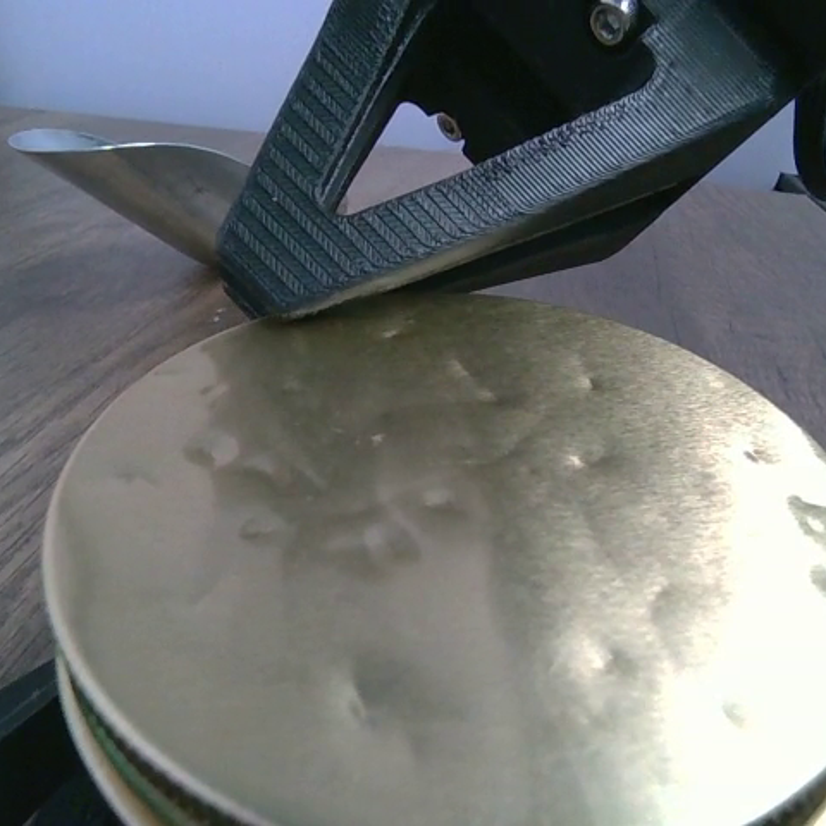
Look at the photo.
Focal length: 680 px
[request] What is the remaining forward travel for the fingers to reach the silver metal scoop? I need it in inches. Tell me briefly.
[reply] Around 7.6in to go.
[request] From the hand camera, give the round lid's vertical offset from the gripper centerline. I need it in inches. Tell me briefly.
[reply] Around 1.2in up, I think.
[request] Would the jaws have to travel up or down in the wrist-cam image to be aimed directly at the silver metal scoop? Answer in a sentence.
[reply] Move up in the image.
